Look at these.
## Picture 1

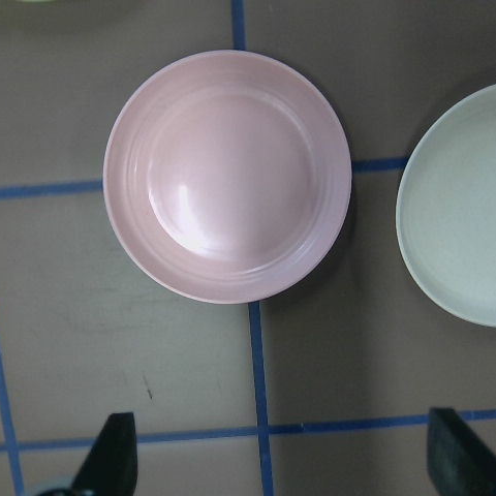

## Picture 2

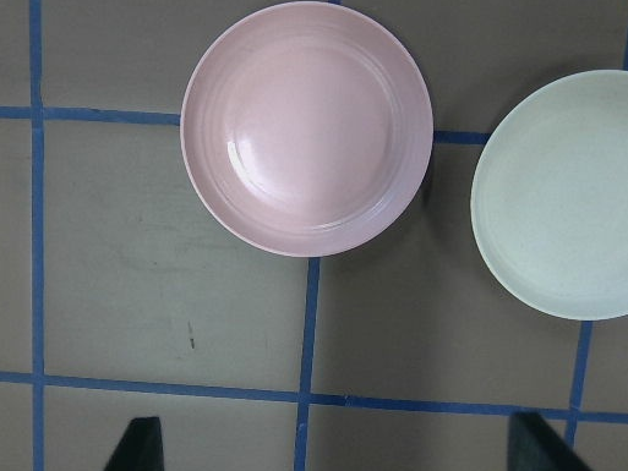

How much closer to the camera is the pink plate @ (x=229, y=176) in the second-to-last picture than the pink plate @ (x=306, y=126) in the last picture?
7.1 cm
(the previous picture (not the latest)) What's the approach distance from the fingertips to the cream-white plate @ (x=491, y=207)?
24.7 cm
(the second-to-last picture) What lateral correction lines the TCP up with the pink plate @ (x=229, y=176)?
2.2 cm to the left
